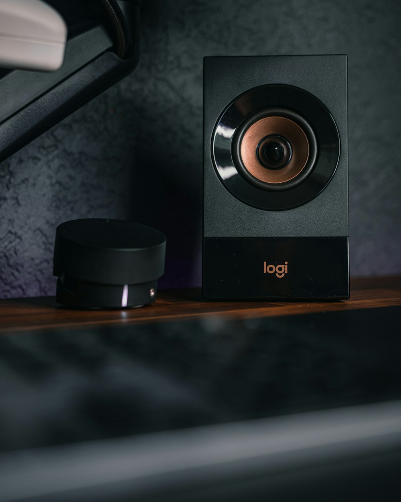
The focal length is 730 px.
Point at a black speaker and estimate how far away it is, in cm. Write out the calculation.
Location: (274, 178)
Edge pixels: (274, 57), (276, 298)
Span in the image = √((276 - 274)² + (298 - 57)²) = 241 px
True span ≈ 16.1 cm
Depth = focal length · true span / span in the image = 730 · 16.1 / 241 = 48.8 cm
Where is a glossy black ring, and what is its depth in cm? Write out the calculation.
Location: (276, 101)
Edge pixels: (214, 164), (337, 129)
Span in the image = √((337 - 214)² + (164 - 129)²) = 128 px
True span ≈ 8.6 cm
Depth = focal length · true span / span in the image = 730 · 8.6 / 128 = 49.0 cm
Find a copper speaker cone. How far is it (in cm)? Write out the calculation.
Location: (278, 131)
Edge pixels: (239, 149), (309, 148)
Span in the image = √((309 - 239)² + (149 - 148)²) = 70 px
True span ≈ 4.7 cm
Depth = focal length · true span / span in the image = 730 · 4.7 / 70 = 49.0 cm
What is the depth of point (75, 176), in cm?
55.8
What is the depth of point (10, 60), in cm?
33.6
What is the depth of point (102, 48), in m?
0.51
